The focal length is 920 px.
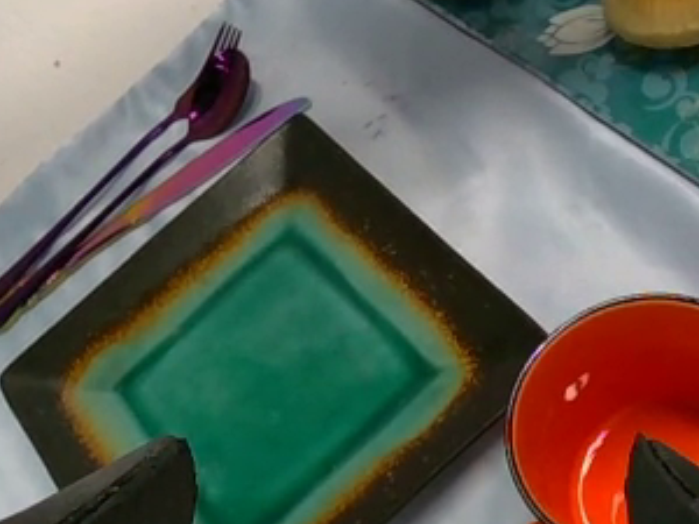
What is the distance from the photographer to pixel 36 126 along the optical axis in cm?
61.3

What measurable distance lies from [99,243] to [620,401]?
319mm

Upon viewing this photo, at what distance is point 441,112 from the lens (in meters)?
0.475

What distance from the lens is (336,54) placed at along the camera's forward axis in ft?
1.736

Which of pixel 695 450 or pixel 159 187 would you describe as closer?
pixel 695 450

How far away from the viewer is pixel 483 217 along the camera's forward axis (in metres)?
0.434

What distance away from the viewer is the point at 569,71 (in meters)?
0.459

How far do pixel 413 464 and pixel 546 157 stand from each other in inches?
6.33

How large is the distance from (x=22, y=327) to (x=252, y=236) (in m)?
0.151

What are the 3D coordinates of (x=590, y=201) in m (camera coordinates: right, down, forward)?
(0.110, -0.028, 0.411)

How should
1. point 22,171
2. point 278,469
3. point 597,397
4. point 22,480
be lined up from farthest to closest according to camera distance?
point 22,171, point 22,480, point 278,469, point 597,397

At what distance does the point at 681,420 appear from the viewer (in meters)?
0.339

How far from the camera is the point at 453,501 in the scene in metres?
0.368

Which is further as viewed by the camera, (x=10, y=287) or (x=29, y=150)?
(x=29, y=150)

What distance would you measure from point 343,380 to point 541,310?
94 millimetres

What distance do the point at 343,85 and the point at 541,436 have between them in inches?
10.61

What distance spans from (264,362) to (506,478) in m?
0.133

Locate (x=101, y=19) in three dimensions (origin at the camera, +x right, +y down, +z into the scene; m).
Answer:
(-0.162, -0.159, 0.642)

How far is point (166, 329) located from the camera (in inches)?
18.44

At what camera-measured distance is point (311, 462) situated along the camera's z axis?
39.9cm

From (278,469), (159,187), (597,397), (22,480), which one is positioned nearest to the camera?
(597,397)

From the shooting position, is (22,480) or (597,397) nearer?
(597,397)

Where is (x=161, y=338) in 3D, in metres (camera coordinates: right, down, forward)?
(-0.093, 0.039, 0.467)
